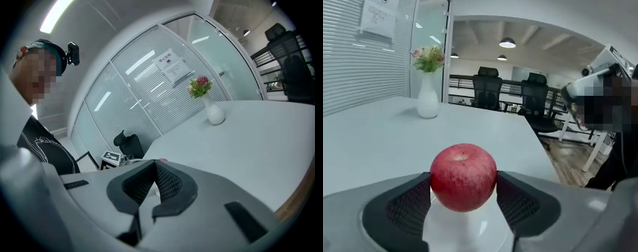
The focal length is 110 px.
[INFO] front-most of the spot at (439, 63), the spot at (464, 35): The spot at (439, 63)
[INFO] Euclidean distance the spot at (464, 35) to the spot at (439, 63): 161 in
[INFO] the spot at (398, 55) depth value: 30 in
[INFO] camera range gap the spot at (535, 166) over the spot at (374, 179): 5 in
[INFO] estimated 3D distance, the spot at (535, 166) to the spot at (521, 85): 70 in
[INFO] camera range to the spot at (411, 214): 2 in
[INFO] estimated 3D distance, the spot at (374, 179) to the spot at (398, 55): 44 in
